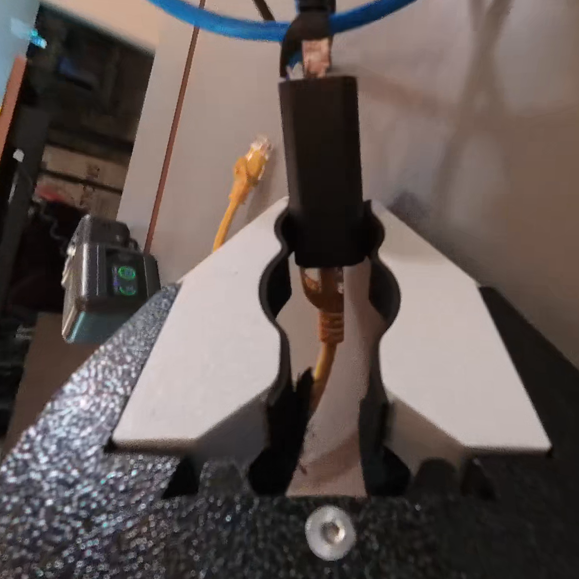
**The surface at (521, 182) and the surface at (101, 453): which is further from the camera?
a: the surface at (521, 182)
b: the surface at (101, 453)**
a: the surface at (521, 182)

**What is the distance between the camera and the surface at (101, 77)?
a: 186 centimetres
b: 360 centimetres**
b: 360 centimetres

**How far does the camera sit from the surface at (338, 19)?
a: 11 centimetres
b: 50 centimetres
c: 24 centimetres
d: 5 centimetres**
a: 11 centimetres

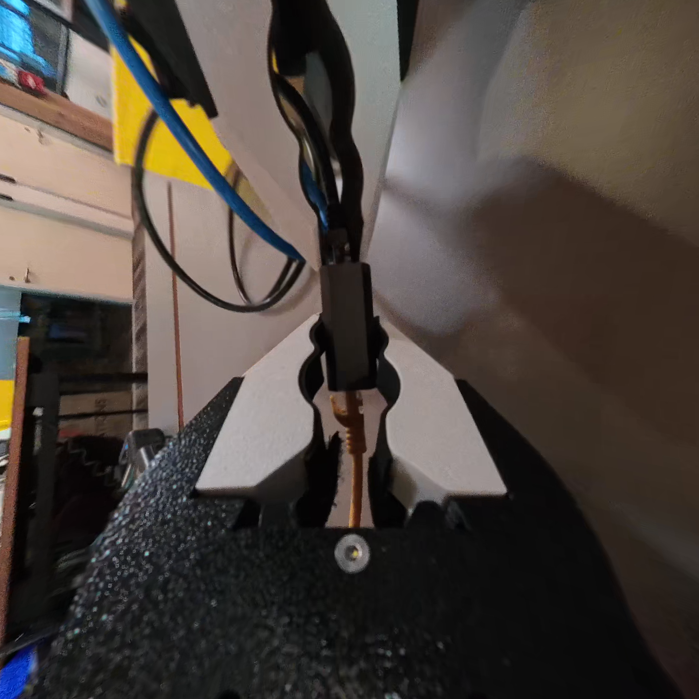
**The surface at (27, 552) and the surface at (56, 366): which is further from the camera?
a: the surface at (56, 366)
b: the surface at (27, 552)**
a: the surface at (56, 366)

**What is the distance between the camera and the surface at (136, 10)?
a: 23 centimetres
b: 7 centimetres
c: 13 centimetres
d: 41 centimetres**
b: 7 centimetres

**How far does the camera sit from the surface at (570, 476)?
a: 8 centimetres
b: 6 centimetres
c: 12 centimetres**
c: 12 centimetres

